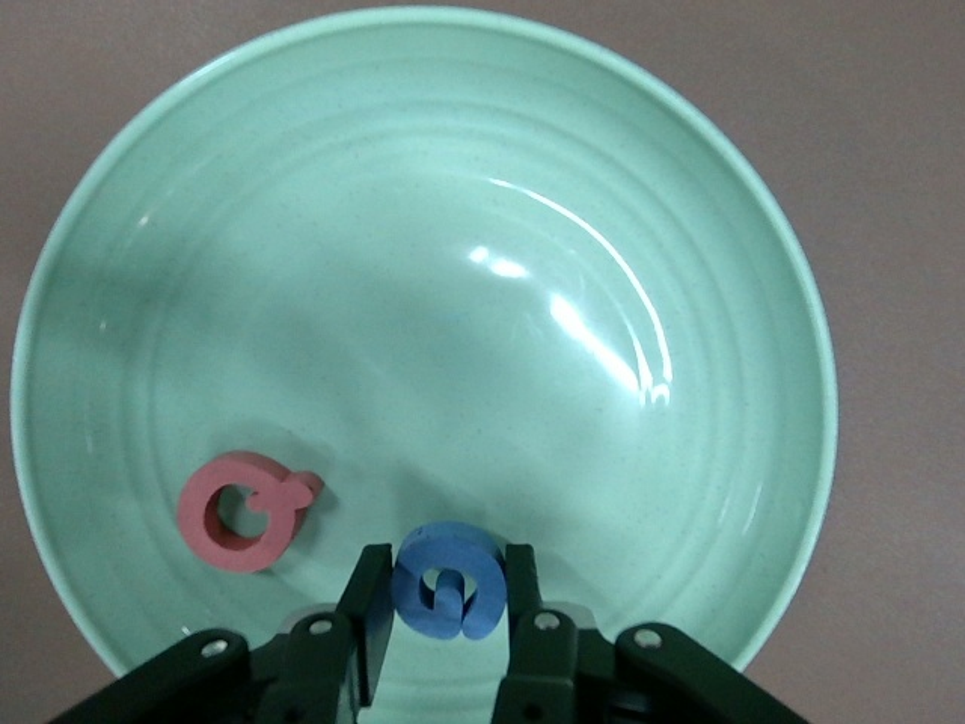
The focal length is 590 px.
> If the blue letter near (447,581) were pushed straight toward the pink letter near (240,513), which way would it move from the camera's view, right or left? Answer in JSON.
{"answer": "left"}
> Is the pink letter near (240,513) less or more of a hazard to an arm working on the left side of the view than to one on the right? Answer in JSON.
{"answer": "more"}
